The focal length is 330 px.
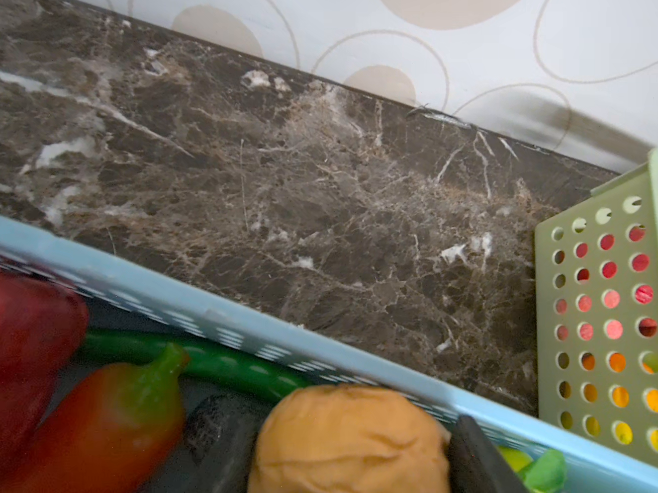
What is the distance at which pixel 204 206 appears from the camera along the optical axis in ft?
0.590

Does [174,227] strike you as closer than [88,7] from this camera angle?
Yes

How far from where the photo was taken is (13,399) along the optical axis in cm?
9.8

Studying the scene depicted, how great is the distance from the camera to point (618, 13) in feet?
0.583

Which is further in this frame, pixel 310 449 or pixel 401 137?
pixel 401 137

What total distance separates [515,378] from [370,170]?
150mm

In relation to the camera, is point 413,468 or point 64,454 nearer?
point 413,468

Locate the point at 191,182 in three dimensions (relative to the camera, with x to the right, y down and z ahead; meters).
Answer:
(-0.072, -0.032, 0.182)

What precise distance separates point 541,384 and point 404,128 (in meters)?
0.176

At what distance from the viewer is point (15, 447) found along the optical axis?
0.101 m

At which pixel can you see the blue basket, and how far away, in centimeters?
(188, 303), 8.9 centimeters

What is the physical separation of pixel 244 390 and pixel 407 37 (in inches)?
8.18

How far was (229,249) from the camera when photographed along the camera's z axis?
17.7 centimetres

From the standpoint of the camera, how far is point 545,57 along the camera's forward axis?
20.7cm

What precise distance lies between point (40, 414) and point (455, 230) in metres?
0.213

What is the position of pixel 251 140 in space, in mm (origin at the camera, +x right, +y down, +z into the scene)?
(-44, -57, 197)

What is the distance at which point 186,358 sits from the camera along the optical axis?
135mm

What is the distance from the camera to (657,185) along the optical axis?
15.1cm
